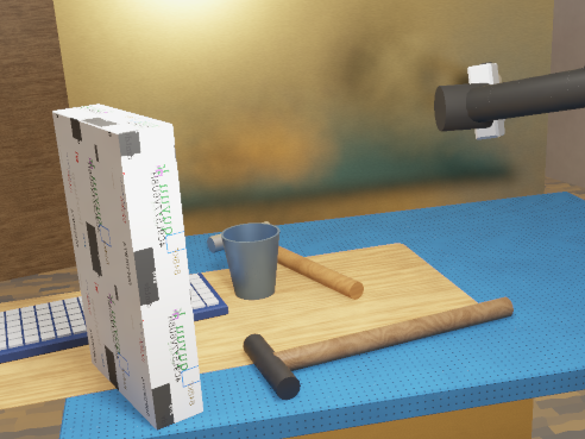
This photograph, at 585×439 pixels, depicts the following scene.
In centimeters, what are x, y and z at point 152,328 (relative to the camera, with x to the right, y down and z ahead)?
(-13.2, 10.4, 70.7)

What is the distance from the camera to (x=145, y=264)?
0.687 m

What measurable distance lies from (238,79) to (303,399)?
2.342 ft

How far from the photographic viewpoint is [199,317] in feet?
3.167

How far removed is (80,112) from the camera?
0.762 metres

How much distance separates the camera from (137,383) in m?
0.753

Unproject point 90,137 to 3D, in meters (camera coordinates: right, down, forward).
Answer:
(-0.189, -0.077, 0.701)

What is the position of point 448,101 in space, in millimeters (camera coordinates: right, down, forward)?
(223, -168, 1075)

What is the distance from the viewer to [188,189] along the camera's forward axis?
1375 mm

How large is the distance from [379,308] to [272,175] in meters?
0.492

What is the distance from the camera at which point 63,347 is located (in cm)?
90.8

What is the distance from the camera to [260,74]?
4.392 ft

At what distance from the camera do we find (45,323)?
0.948 meters

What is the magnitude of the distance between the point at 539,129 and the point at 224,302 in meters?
0.810

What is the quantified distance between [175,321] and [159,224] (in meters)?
0.100

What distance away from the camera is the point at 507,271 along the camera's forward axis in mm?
1069

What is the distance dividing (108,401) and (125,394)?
0.064 ft
